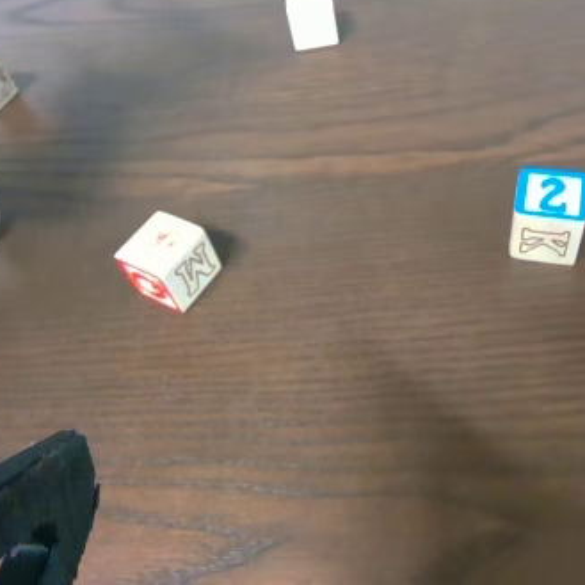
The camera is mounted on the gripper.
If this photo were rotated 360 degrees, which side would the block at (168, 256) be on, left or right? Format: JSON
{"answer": "left"}
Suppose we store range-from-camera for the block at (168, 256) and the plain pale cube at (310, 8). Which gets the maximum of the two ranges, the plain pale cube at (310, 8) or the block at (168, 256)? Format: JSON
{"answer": "the plain pale cube"}
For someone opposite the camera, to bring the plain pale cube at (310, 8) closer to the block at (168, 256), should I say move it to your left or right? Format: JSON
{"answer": "right"}
